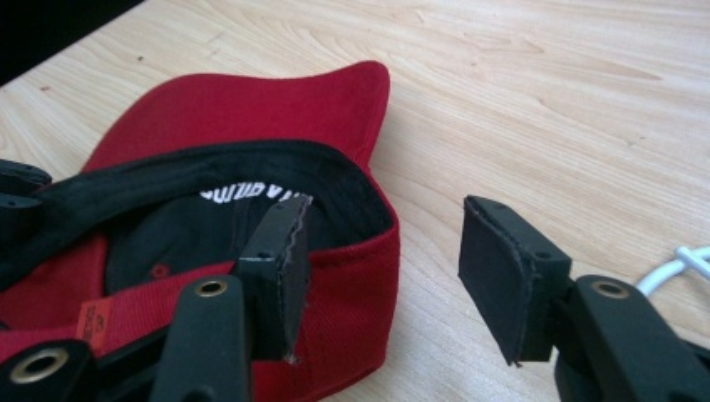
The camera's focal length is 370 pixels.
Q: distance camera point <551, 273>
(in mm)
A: about 71 millimeters
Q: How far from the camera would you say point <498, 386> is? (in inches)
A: about 5.8 inches
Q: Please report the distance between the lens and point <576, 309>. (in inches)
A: about 2.6 inches
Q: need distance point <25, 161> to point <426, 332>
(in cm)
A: about 31.7 centimeters
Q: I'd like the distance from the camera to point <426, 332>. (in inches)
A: about 6.4 inches
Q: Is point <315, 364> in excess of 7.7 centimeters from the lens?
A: yes
